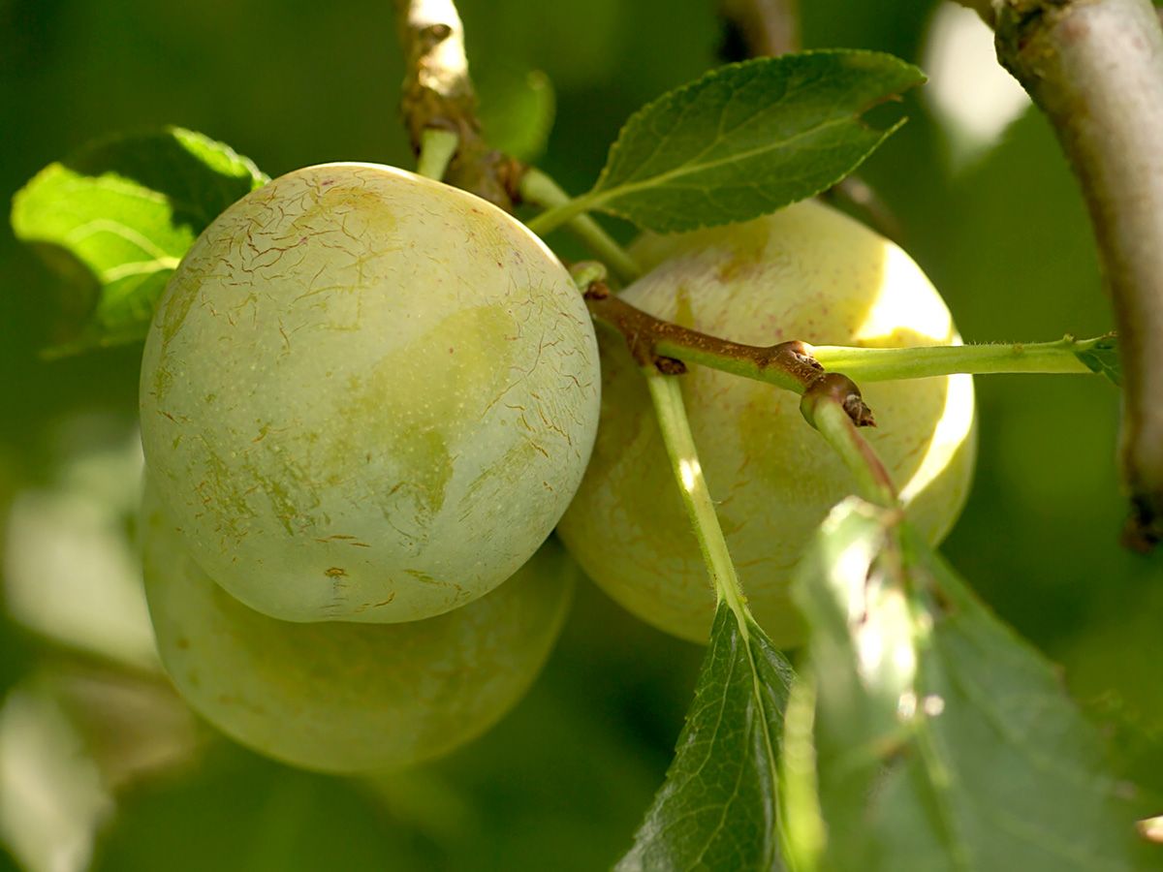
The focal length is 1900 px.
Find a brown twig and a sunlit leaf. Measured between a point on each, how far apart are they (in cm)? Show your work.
Brown twig: pixel (720, 354), depth ≈ 17.1 cm
Sunlit leaf: pixel (748, 139), depth ≈ 18.7 cm
Gap across the image ≈ 2.2 cm
Depth gap = 18.7 - 17.1 = 1.6 cm
Straight-line distance = √(gap across the image² + depth gap²) = √(2.2² + 1.6²) = 2.7 cm
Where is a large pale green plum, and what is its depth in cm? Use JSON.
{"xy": [367, 394], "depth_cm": 15.3}
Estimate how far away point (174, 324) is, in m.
0.16
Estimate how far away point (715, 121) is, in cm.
18.8
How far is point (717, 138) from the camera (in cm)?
18.9
